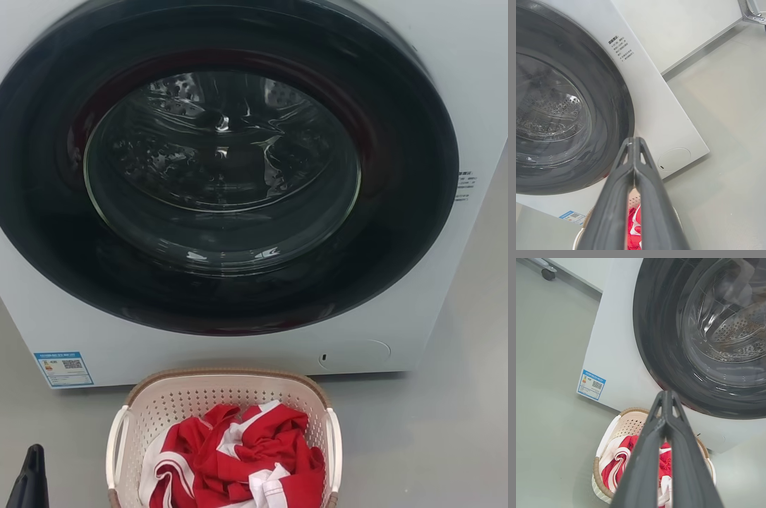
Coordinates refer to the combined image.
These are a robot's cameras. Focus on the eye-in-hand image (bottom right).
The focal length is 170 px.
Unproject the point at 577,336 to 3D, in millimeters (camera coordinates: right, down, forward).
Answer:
(-273, -204, 795)

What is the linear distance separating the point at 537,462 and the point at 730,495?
2.141 ft

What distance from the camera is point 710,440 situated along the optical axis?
604mm

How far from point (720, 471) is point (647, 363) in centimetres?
55.9

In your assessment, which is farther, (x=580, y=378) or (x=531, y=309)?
(x=531, y=309)

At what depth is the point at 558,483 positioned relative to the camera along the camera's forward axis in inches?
16.76

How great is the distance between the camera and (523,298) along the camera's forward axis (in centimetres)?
80.5

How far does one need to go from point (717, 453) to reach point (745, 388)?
0.409 meters

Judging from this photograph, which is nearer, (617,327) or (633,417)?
(617,327)

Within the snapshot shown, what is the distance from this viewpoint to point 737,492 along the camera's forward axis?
59.9cm

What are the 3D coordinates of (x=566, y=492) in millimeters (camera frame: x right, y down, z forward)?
(-181, 266, 419)

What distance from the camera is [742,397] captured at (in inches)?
16.37

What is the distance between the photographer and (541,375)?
59.6 centimetres

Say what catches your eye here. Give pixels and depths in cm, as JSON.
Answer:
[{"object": "basket", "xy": [624, 427], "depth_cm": 51.8}]

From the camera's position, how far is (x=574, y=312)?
0.899m

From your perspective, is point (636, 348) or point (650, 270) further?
point (636, 348)

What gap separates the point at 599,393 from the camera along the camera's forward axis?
550 millimetres

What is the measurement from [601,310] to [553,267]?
0.928 metres
